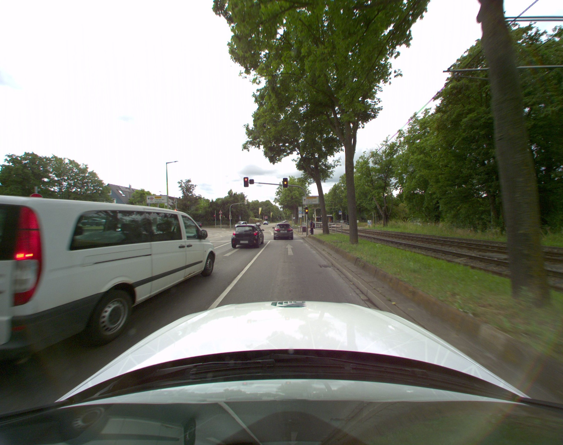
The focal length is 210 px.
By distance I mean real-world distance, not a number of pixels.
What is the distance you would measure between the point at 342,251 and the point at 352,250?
0.38 metres

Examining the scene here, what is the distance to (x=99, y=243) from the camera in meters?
2.54

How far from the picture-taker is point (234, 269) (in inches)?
270

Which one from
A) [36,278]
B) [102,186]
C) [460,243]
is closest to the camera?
[36,278]

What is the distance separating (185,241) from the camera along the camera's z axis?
187 inches

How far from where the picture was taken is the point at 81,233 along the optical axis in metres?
2.41

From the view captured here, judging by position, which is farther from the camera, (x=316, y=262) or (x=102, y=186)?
(x=102, y=186)

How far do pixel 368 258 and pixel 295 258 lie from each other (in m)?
3.14

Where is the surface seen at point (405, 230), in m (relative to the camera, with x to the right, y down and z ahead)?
(13.01, 1.02, 22.83)

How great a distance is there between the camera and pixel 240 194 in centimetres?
6910

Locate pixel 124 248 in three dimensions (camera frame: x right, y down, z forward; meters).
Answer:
(-2.31, 0.38, 3.01)

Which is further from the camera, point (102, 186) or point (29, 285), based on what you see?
point (102, 186)

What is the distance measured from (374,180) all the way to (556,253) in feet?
97.2

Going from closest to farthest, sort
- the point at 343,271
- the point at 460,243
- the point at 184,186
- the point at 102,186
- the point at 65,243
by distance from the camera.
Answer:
the point at 65,243 < the point at 343,271 < the point at 460,243 < the point at 102,186 < the point at 184,186

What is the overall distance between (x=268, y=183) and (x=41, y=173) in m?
37.6

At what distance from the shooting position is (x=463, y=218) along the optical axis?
22.9m

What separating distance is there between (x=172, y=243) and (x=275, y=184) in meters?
19.6

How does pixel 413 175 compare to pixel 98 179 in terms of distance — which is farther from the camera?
pixel 98 179

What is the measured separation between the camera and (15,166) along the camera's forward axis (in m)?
30.0

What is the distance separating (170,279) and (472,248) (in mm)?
13675

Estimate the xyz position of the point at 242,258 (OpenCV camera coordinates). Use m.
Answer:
(-1.87, 1.60, 9.24)

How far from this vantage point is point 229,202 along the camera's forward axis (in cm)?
6044

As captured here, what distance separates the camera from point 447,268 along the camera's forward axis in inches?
202
